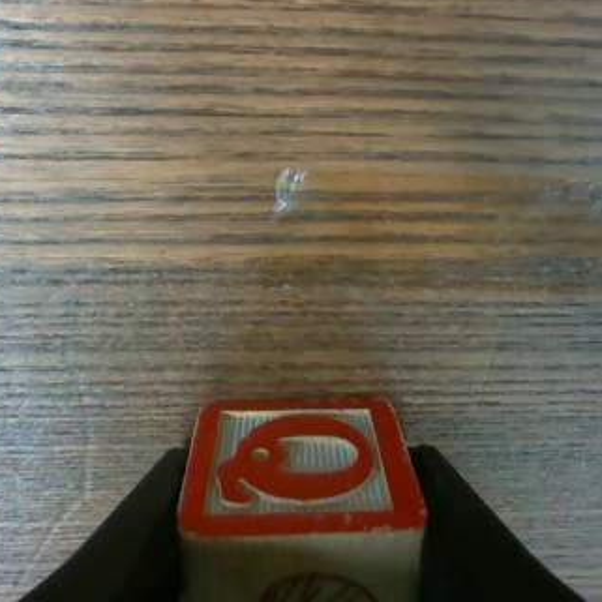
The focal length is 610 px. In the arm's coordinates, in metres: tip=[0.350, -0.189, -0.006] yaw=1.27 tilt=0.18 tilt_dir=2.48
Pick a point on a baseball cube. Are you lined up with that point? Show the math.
Baseball cube: at (301, 501)
Going straight down, the gripper lands at: (299, 460)
Offset right in the picture ≈ 0.000 m
Offset up in the picture ≈ 0.011 m, after correcting for the viewing angle (in raw pixels, the point is below the landing spot)
Picture right, in the arm's axes = (cos(yaw), sin(yaw)) = (cos(1.27), sin(1.27)) = (0.296, 0.955)
Picture up, in the arm's axes = (-sin(yaw), cos(yaw)) = (-0.955, 0.296)
Move = offset right × picture right + offset up × picture up = 0.000 × (0.296, 0.955) + 0.011 × (-0.955, 0.296) = (-0.011, 0.003) m
Target = tip + move = (0.350, -0.189) + (-0.011, 0.003) = (0.339, -0.186) m
Distance to move = √((-0.011)² + 0.003²) = 0.011 m
Lined up (within 0.02 m)? 0.011 < 0.02, so yes
